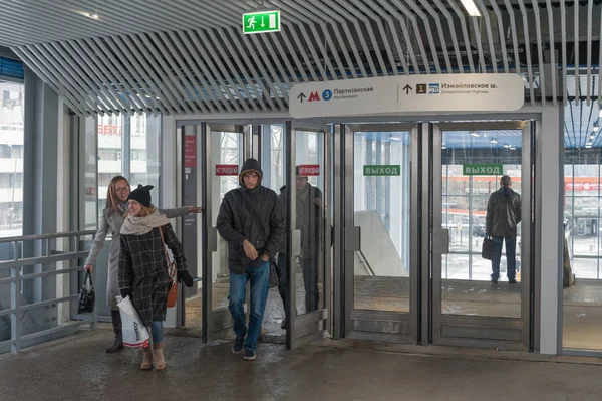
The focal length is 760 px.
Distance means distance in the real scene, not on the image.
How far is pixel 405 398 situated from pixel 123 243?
2.55 m

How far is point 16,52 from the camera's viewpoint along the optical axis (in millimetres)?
7918

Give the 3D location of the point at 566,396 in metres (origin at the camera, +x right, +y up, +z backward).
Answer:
(2.01, -1.48, -5.74)

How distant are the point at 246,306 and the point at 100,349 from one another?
1598 millimetres

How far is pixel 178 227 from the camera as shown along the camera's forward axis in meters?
8.27

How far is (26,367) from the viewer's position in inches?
261

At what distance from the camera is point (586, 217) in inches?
401

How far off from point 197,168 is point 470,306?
3.83m

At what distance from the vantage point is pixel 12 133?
8.49 meters

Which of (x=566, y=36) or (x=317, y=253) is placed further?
(x=317, y=253)

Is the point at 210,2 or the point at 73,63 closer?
the point at 210,2

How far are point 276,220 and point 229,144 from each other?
4.75 ft

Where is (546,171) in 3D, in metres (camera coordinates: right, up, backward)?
(2.24, 0.27, -6.92)

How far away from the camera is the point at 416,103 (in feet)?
20.6

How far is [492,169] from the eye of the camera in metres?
7.17

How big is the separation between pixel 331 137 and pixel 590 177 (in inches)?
184

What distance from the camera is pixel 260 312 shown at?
6.91 m

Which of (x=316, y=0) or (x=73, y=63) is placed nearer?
(x=316, y=0)

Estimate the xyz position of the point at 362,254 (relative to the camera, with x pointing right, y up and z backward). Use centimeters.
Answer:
(62, -55, -765)

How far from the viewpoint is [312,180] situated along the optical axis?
759cm

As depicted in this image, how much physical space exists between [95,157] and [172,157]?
130 cm
